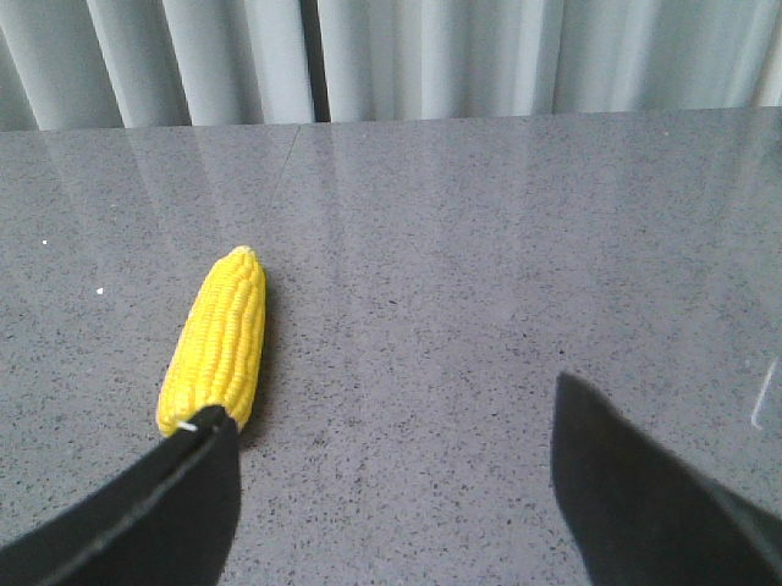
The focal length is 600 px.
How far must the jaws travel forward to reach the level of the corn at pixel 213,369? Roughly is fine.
20 cm
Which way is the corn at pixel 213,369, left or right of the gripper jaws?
left
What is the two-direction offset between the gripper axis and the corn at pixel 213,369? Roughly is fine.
left: 10 cm; down: 9 cm
